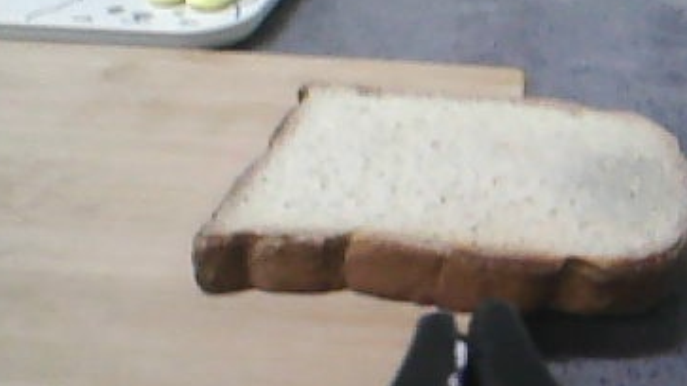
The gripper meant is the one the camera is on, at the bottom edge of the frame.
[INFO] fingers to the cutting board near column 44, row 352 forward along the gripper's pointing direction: 100 mm
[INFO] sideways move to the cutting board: left: 107 mm
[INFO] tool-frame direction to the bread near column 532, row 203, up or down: down
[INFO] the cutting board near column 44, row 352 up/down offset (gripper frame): down: 65 mm
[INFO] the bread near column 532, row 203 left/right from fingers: right: 18 mm
